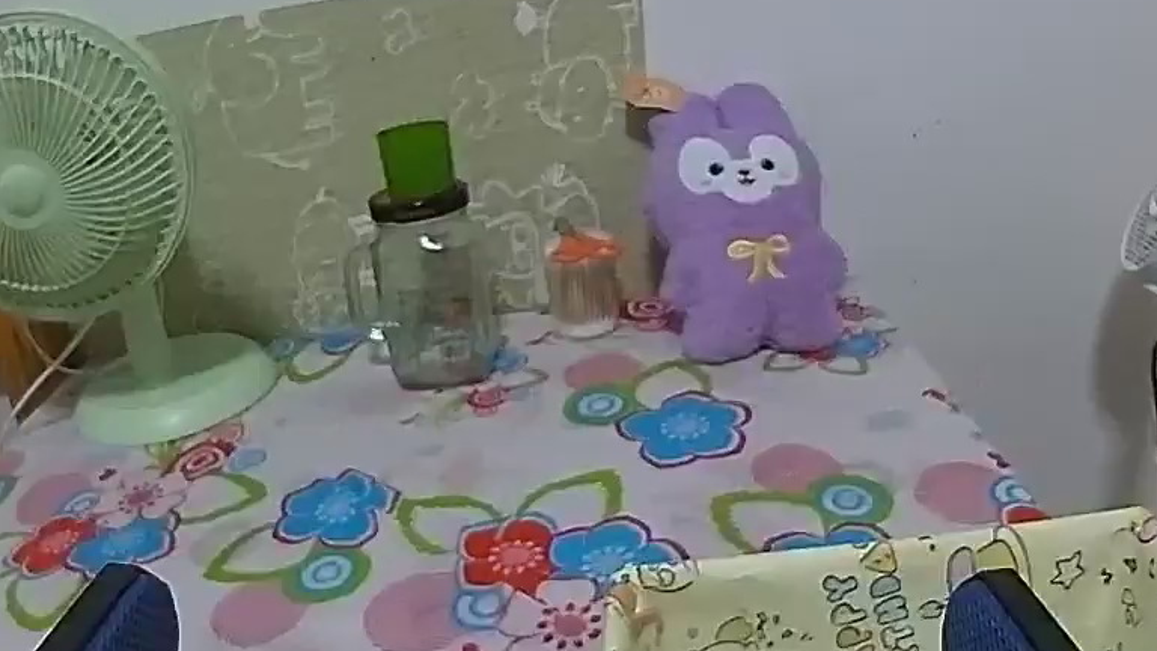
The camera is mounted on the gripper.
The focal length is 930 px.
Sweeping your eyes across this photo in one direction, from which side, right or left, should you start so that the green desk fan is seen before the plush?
Left
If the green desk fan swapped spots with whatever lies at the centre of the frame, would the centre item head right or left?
Left
